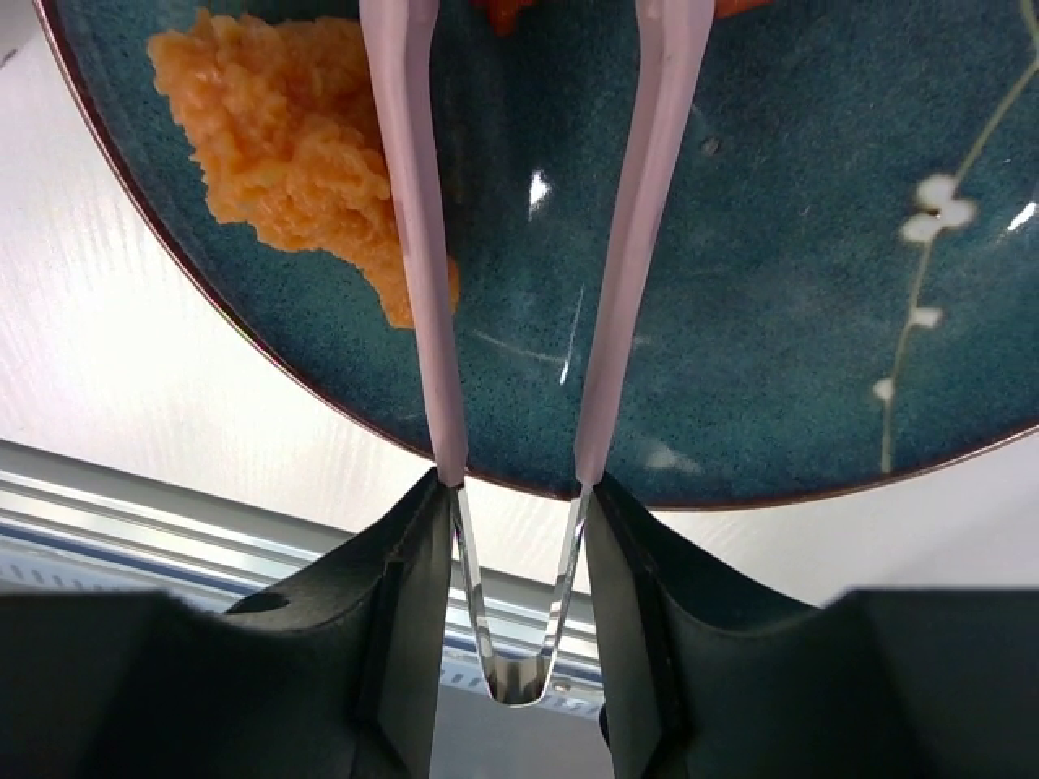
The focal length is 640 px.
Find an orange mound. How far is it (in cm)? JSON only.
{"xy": [271, 104], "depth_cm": 9.2}
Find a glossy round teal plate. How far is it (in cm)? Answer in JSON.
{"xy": [838, 336], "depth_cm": 14.9}
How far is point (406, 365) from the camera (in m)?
0.16
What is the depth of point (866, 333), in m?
0.15
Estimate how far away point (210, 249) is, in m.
0.14
